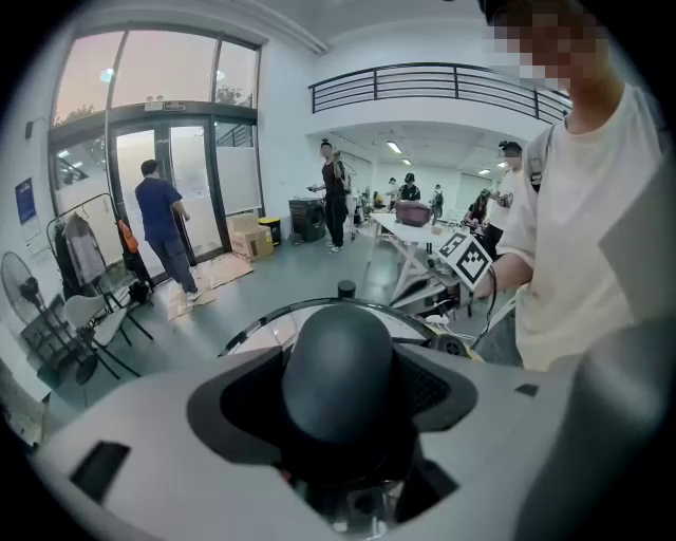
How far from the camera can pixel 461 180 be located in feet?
15.92

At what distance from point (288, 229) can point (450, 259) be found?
333.3 centimetres

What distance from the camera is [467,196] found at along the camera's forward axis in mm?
4967

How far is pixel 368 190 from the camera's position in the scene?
5888 mm

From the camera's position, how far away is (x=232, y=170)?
2.35 metres

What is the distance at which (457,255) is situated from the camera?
0.21m

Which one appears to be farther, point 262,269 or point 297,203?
point 297,203

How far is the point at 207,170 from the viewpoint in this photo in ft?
6.42

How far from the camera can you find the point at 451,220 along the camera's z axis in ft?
18.64

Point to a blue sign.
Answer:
(23,199)

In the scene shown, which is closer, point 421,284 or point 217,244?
point 421,284

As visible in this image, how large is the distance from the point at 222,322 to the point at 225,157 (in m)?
2.77

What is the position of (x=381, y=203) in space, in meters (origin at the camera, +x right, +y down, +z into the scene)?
(1.812, -2.678, 5.998)

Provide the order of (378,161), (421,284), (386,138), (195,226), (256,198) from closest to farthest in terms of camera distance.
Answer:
(421,284)
(195,226)
(256,198)
(386,138)
(378,161)

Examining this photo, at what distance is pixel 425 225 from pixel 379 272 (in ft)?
2.92

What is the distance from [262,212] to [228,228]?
3.119ft

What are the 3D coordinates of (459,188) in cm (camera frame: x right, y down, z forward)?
(490.5, -324.5, 500.2)

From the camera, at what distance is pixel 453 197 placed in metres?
5.25
